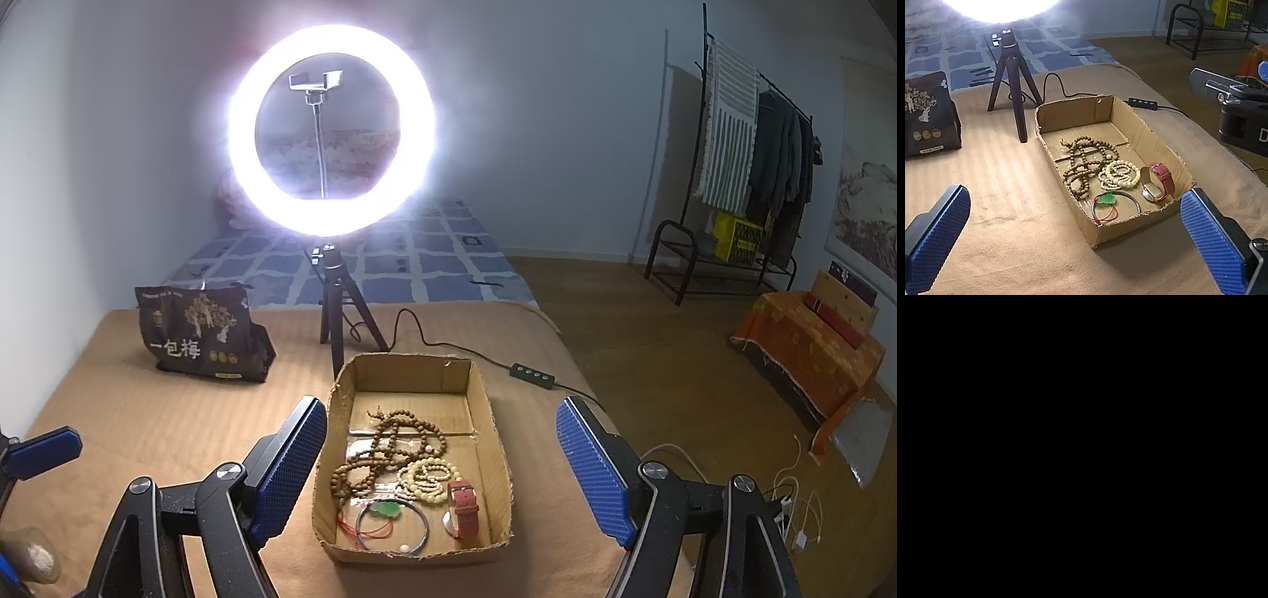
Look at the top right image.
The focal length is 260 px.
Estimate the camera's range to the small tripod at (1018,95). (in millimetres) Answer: 451 mm.
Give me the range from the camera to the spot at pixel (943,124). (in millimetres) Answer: 394 mm.
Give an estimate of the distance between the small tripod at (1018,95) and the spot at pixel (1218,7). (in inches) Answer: 82.4 in.
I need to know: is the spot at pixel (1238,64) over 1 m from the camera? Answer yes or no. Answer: Yes.
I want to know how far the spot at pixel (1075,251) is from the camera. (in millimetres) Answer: 320 mm.
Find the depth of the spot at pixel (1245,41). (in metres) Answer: 2.433 m.
